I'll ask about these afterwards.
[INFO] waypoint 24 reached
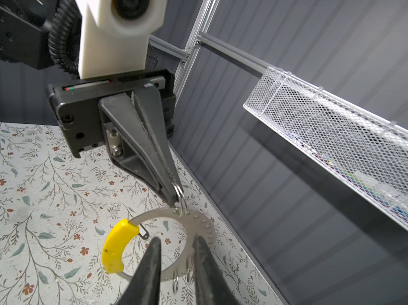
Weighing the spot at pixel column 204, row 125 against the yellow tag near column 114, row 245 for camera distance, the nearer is the yellow tag near column 114, row 245.
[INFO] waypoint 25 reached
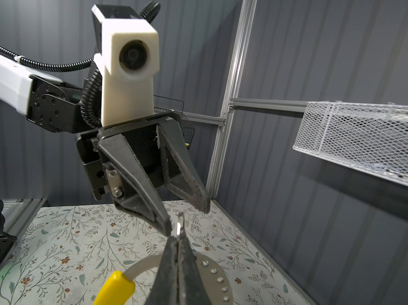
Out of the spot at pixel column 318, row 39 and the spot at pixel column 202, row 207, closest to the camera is the spot at pixel column 202, row 207.
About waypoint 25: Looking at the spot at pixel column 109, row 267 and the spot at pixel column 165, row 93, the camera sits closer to the spot at pixel column 109, row 267.
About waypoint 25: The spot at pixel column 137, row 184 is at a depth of 11.2 centimetres.
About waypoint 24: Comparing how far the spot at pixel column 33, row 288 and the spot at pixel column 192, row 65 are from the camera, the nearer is the spot at pixel column 33, row 288.
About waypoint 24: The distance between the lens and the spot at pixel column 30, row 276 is 26.6 centimetres.
